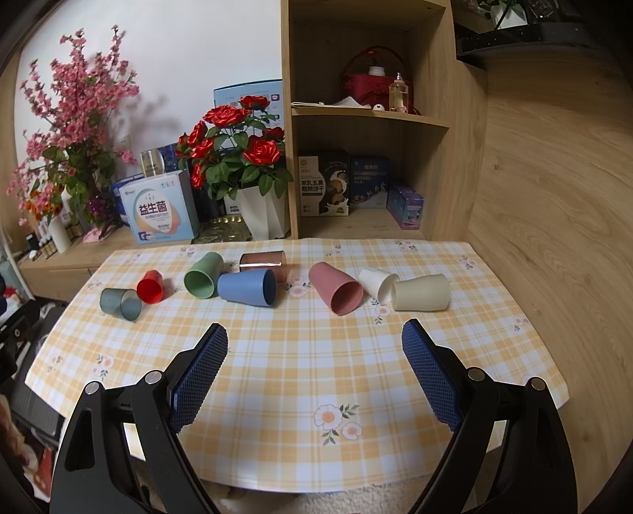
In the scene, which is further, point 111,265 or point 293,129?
point 111,265

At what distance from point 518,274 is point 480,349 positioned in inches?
9.71

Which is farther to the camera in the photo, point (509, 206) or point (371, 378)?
point (509, 206)

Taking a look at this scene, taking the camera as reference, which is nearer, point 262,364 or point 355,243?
point 262,364

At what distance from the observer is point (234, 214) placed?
36.06 inches

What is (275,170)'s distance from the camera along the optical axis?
0.57 metres

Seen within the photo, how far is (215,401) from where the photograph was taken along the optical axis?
0.30 metres

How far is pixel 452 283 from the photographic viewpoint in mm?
510

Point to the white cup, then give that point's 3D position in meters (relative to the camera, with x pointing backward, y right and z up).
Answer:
[376, 284], at (-0.441, 0.117, -0.039)

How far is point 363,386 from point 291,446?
0.448 feet

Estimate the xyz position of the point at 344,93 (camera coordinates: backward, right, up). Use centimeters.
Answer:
(-66.7, 10.7, 56.0)

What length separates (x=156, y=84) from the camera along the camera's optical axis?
2.174ft

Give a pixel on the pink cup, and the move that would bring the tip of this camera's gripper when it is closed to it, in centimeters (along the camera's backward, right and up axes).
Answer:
(335, 289), offset (-28.2, 3.8, -0.8)

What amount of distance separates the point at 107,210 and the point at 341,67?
3.902 ft

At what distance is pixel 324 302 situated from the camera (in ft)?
1.47

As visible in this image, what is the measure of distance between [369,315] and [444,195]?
0.43 meters

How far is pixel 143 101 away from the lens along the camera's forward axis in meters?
0.69

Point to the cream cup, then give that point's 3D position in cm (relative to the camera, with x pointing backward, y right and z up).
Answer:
(421, 293), at (-41.3, 19.8, -5.6)

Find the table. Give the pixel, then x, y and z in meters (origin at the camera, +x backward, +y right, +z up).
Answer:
[316,395], at (-0.314, 0.006, -0.191)

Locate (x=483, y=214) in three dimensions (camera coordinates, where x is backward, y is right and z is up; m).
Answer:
(-0.570, 0.493, 0.139)

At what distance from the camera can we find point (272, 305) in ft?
1.55
